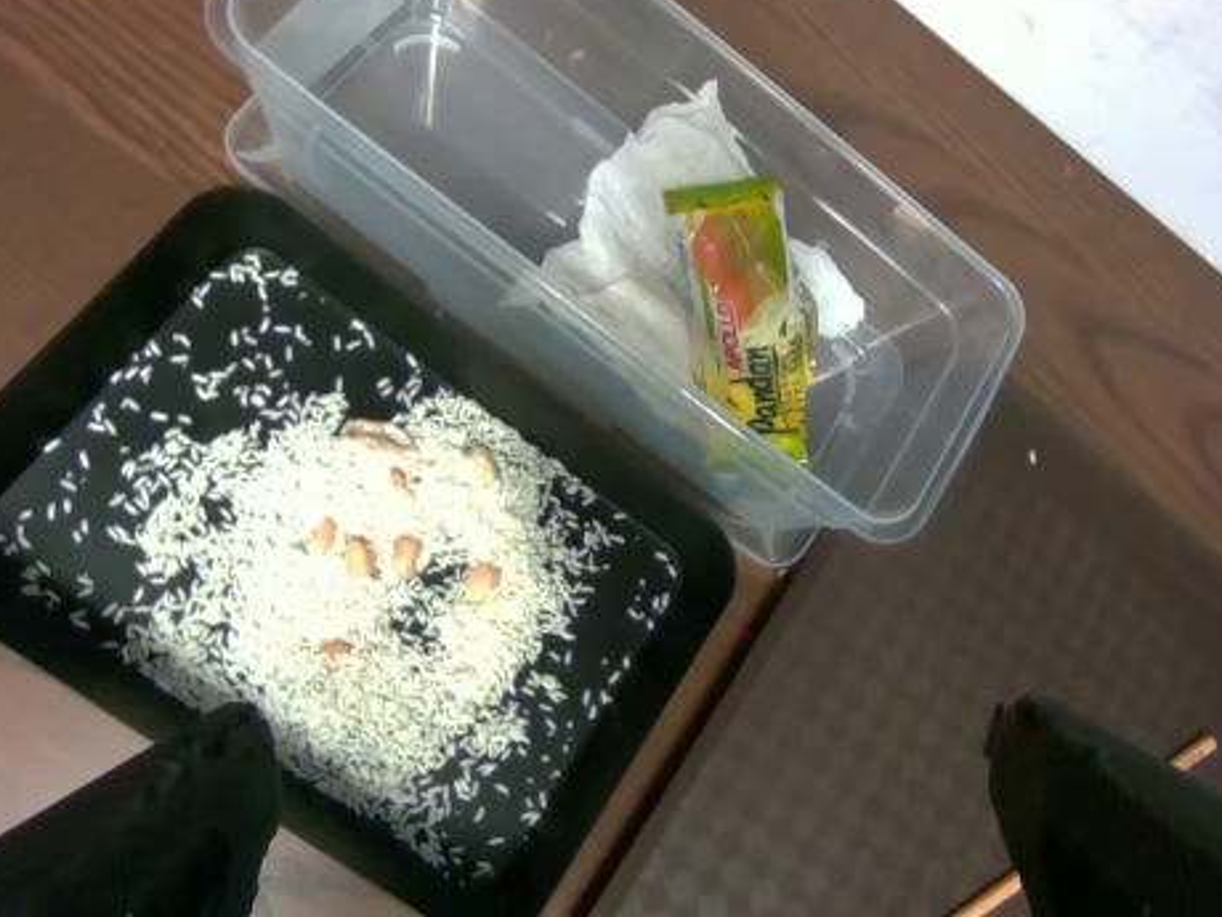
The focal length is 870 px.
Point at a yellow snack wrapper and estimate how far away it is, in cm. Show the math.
Location: (755, 317)
Edges: (695, 333), (813, 312)
Apparent size = sqrt((813 - 695)^2 + (333 - 312)^2) = 120 px
Real size ≈ 5.4 cm
Depth = focal length * real size / apparent size = 870 * 5.4 / 120 = 39.1 cm
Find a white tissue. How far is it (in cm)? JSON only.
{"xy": [612, 269], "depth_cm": 40.4}
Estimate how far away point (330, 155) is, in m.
0.322
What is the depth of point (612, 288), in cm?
40.0
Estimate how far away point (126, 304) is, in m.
0.351
